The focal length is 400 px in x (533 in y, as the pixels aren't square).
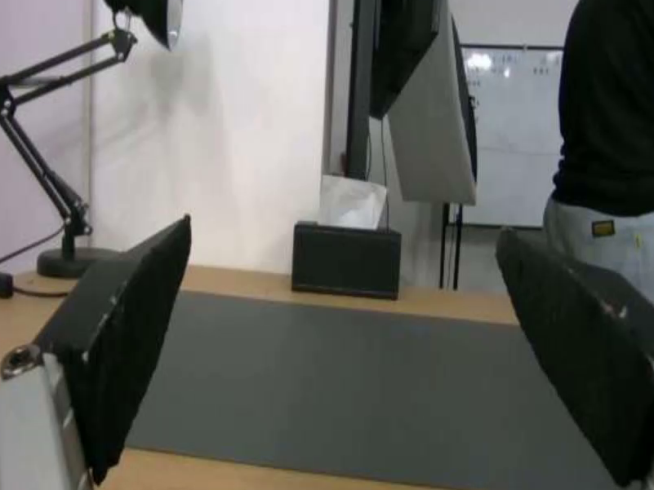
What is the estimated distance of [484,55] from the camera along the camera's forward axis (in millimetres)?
2605

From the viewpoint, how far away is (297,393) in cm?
37.3

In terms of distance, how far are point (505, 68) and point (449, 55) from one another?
3.879 ft

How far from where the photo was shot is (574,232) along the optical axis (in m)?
1.139

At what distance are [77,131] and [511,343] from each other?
91.1cm

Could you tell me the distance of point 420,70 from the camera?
5.846ft

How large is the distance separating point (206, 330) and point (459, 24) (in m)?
2.689

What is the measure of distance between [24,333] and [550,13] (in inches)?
122.01

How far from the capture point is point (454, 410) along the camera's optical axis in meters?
0.371

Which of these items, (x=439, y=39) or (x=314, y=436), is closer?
(x=314, y=436)

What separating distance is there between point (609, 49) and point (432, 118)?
79.5 cm

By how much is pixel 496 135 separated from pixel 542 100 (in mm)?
327

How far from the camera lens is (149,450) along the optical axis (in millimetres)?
278

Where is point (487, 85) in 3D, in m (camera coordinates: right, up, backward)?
(1.046, 0.784, -2.618)

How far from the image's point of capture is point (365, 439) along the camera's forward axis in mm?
315

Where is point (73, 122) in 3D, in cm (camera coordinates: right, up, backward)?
(-56.5, 20.5, -85.3)

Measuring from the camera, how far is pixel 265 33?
862mm

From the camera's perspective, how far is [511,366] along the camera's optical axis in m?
0.475

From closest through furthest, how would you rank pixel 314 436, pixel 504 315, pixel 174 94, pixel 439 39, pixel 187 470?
pixel 187 470 < pixel 314 436 < pixel 504 315 < pixel 174 94 < pixel 439 39

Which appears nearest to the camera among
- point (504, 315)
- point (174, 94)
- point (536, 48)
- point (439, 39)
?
point (504, 315)

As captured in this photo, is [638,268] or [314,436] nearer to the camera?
[314,436]

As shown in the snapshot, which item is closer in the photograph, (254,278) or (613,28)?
(254,278)

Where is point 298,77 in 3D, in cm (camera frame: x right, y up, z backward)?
(-6.3, 27.6, -86.5)
